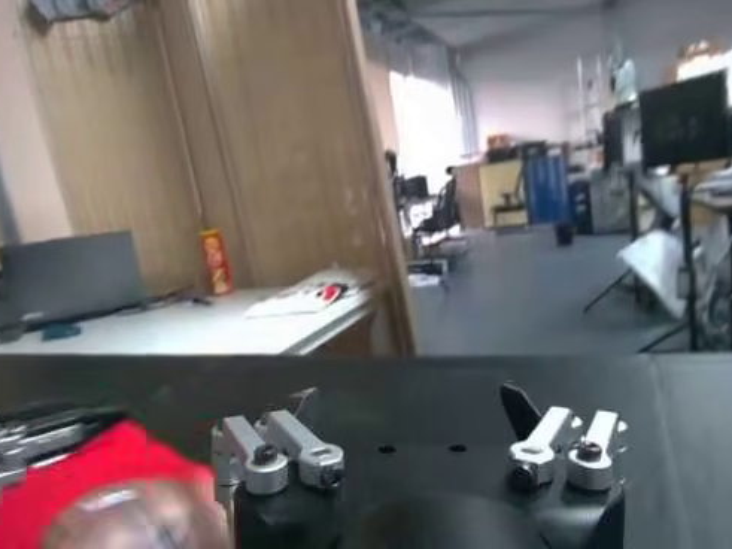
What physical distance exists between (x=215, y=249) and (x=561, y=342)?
209.6 centimetres

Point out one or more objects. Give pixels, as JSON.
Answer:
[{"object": "red shirt", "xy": [51, 473]}]

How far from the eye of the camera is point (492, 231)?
6.878m

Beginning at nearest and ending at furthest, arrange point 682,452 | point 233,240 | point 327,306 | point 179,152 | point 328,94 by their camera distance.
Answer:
1. point 682,452
2. point 327,306
3. point 328,94
4. point 233,240
5. point 179,152

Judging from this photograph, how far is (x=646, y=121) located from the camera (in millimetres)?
1965

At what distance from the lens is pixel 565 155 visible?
6.453 m

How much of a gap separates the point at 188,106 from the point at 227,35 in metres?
0.473

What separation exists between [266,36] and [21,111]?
2.412 meters

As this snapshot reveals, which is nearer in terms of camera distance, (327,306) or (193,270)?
(327,306)

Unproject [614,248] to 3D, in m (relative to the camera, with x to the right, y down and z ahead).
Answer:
(2.558, -0.268, 4.921)

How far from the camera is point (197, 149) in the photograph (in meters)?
1.992

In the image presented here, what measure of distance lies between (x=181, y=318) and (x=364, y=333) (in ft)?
1.637

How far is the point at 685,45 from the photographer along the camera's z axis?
582.3 centimetres

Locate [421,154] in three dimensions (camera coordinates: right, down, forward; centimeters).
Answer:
(78.5, -169.1, 693.6)

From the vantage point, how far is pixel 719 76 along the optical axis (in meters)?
1.734

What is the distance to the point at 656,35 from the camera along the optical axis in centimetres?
589.1

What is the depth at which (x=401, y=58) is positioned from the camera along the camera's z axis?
261.73 inches

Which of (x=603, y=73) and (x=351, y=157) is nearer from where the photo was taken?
(x=351, y=157)
